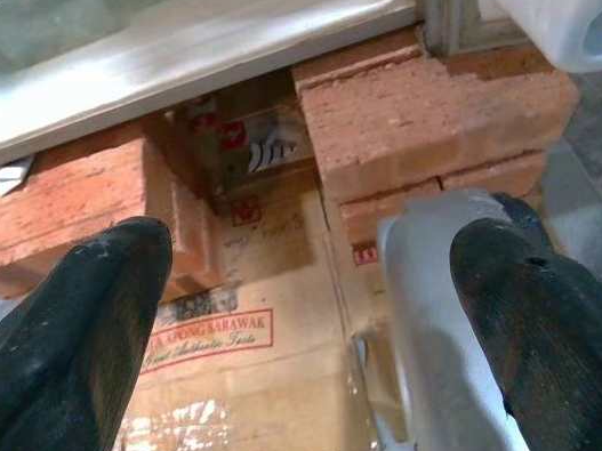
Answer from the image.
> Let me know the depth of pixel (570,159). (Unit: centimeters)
50.3 centimetres
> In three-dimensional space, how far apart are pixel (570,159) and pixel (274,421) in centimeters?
41.2 centimetres
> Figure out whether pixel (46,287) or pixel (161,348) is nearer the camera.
Pixel (46,287)
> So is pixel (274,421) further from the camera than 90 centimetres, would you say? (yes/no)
No
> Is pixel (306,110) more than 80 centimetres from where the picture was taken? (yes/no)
No
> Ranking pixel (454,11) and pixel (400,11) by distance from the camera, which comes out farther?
Pixel (400,11)
